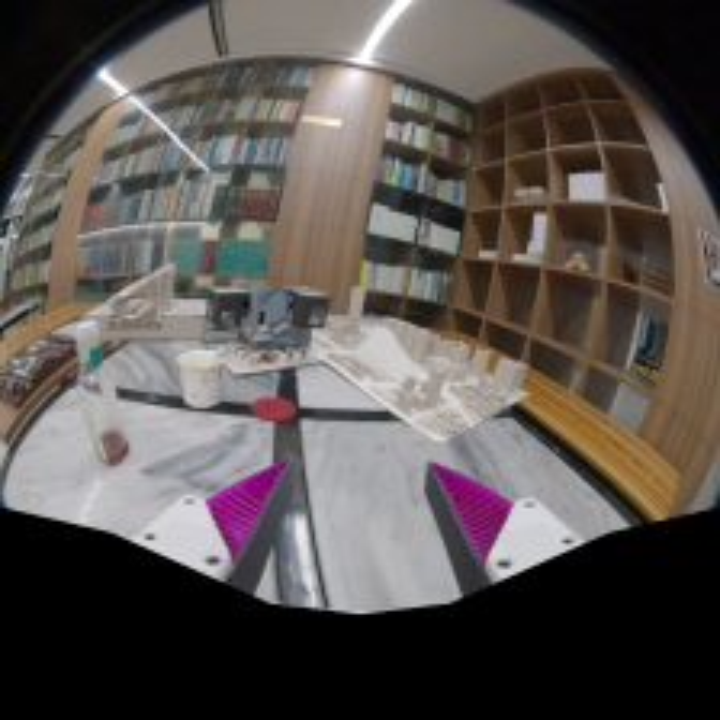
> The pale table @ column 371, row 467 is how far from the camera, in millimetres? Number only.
423
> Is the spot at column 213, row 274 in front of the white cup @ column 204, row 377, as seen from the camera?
nope
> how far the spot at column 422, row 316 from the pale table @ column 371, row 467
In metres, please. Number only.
2.741
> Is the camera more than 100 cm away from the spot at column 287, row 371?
nope
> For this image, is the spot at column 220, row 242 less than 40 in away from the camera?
nope
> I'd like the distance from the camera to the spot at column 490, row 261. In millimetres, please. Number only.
2114
